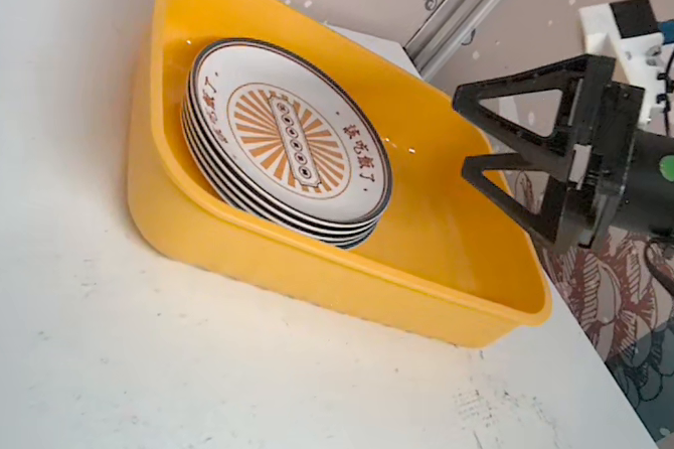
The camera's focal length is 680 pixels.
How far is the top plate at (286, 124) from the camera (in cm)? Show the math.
Actual size ~ 17.9 cm
Edge pixels: (204, 50), (379, 215)
Apparent size = sqrt((379 - 204)**2 + (215 - 50)**2) = 241 px
Distance = focal length * actual size / apparent size = 680 * 17.9 / 241 = 50.5 cm
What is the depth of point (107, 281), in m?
0.387
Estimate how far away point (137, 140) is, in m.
0.408
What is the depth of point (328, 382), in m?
0.442
